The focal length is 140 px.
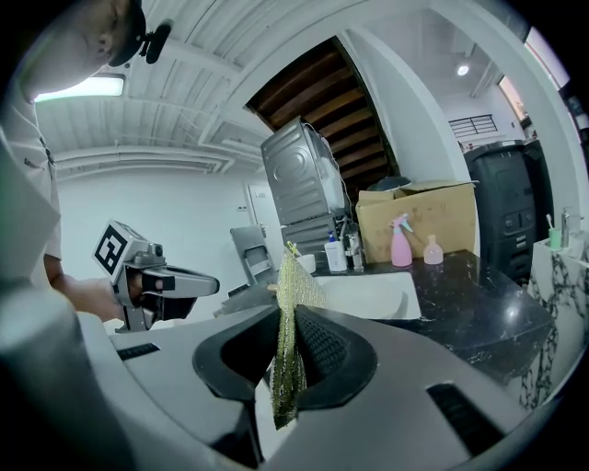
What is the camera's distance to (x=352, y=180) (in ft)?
8.086

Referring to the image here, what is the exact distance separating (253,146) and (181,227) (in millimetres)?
1699

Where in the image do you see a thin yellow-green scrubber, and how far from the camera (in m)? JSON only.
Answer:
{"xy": [290, 313], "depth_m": 0.103}

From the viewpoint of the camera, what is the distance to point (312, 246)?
3.607 feet

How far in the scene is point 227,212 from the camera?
7.641 feet

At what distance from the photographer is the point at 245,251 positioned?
2.241 meters

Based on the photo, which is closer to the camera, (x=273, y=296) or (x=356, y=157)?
(x=273, y=296)

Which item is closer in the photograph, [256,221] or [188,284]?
[188,284]

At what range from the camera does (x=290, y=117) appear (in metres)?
1.500

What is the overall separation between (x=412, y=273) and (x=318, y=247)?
0.702 m

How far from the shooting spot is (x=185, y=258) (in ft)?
5.428

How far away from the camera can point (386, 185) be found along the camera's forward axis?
118.7 centimetres

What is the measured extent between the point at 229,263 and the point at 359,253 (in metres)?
2.099

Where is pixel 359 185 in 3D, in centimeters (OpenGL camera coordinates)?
(129.2, 96.3, -245.4)

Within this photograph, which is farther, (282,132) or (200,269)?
(200,269)

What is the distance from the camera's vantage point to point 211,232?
6.672 ft

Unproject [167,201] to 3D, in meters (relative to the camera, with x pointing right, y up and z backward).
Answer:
(-1.802, 0.491, -1.569)

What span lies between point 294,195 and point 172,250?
177.6cm
